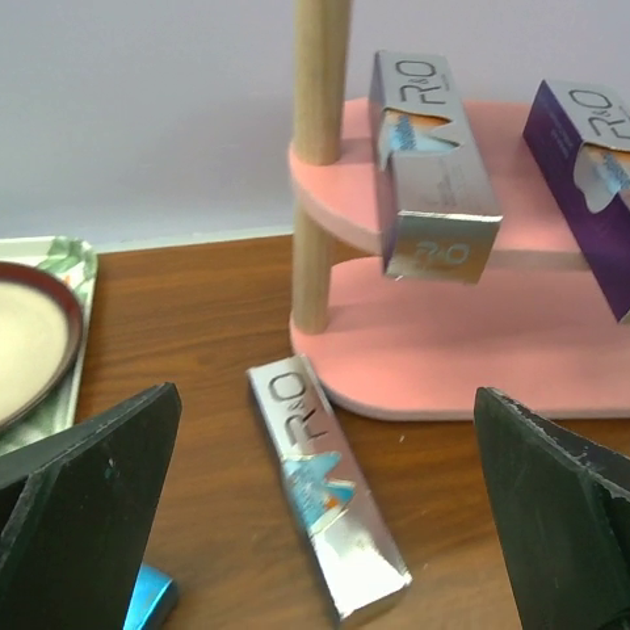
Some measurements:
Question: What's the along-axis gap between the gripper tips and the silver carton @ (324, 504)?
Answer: 0.049 m

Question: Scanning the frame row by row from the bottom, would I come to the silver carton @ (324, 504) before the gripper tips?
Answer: yes

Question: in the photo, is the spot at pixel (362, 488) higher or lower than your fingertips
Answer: lower

